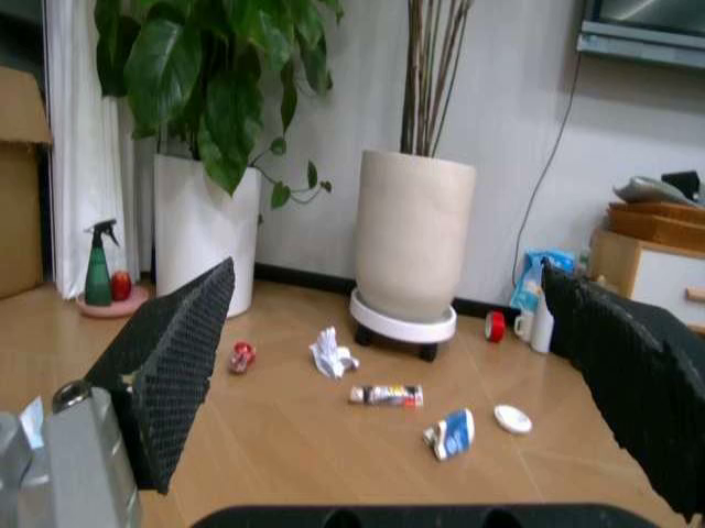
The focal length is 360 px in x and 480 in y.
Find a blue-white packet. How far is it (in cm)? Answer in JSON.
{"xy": [447, 431], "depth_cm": 81.4}
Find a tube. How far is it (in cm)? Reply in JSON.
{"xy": [386, 396], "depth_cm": 94.7}
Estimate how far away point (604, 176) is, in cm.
156.0
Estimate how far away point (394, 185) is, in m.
1.113
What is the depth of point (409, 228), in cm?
111.3
